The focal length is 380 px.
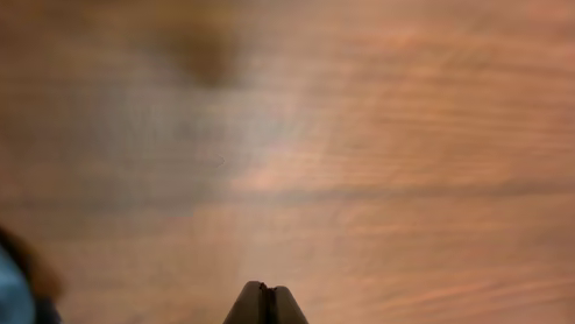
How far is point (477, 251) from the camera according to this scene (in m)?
0.202

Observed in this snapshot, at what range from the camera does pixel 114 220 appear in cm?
13.6

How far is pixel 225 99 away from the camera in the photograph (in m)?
0.110

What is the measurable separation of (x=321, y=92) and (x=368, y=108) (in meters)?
0.018

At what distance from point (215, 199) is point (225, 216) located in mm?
10

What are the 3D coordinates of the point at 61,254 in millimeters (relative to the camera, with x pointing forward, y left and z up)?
(144, 90, -37)

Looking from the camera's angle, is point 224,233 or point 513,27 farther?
point 224,233

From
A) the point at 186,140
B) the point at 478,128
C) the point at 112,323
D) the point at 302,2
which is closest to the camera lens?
the point at 302,2

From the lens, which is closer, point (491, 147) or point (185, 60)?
point (185, 60)

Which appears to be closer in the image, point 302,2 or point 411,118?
point 302,2

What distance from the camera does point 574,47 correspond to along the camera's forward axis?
0.120 m

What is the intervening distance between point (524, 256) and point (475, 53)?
0.509ft

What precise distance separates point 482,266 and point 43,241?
0.715 feet

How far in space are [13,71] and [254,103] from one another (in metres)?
0.063

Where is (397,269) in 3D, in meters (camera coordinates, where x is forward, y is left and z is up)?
(0.201, -0.058, -0.057)

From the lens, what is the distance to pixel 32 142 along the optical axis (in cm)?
10.7

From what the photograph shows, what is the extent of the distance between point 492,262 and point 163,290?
0.585 ft

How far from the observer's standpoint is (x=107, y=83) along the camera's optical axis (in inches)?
3.90

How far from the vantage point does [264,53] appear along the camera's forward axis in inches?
4.01

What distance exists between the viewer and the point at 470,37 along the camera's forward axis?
0.111 m

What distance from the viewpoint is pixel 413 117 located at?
0.420 feet

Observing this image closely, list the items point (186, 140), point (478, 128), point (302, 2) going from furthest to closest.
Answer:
1. point (478, 128)
2. point (186, 140)
3. point (302, 2)

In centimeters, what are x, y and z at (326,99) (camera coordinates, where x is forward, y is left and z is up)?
(11.7, -1.2, 1.9)
